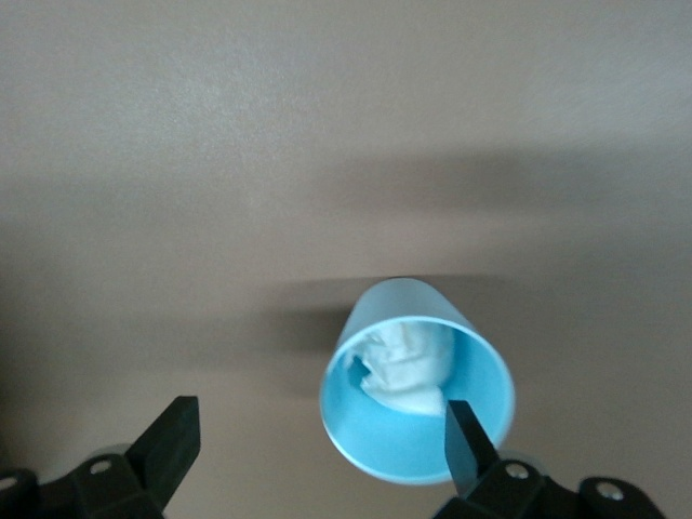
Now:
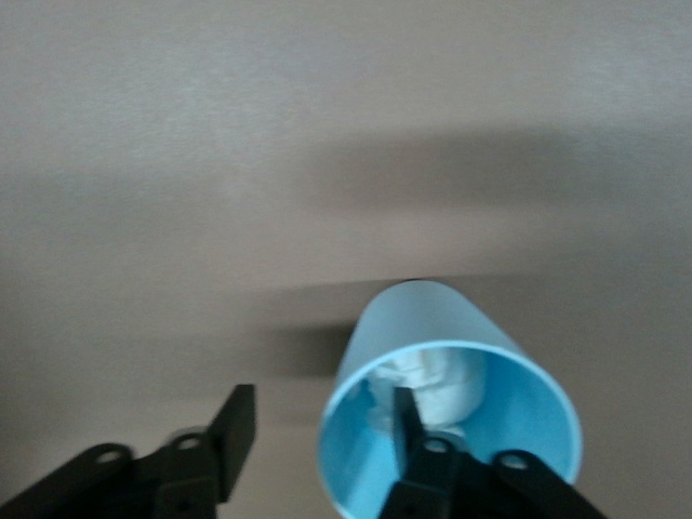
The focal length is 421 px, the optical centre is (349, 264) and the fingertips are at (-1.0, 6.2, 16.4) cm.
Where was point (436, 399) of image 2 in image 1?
[416, 368]
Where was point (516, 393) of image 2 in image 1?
[474, 365]
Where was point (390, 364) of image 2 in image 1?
[378, 342]
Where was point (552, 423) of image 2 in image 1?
[498, 386]
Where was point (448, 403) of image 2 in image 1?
[426, 372]
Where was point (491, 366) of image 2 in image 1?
[458, 344]
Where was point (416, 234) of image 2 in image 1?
[403, 239]
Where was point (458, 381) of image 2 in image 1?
[434, 355]
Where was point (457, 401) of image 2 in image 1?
[433, 371]
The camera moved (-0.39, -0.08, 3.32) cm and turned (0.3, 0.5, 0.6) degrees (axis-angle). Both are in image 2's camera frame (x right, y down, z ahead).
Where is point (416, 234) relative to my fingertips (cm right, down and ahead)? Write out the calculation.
Match in image 1: (403, 239)
Lens distortion: small
Without the rotation = (403, 239) rotated by (-0.3, -0.5, -0.6) degrees = (399, 241)
Parallax in x = 399 - 416 = -17 px
Pixels from centre = 399 - 349 = 50 px
Depth = (focal length * move right - pixels from centre * move ahead) / parallax = (421 * (-0.39) - 50 * 3.32) / (-17) = (-164.19 - 166) / (-17) = -330.19 / (-17) = 19.4 cm
Right of the camera = (x - centre x) * depth / focal length = (416 - 349) * 19.4 / 421 = 3.1 cm
Down from the camera = (y - centre y) * depth / focal length = (234 - 264) * 19.4 / 421 = -1.4 cm
From the fingertips = (right, down, depth) - fingertips = (3.1, -1.4, 19.4) - (-1.0, 6.2, 16.4) = (4.1, -7.6, 3.0) cm
Would the fingertips close on that exact spot? no
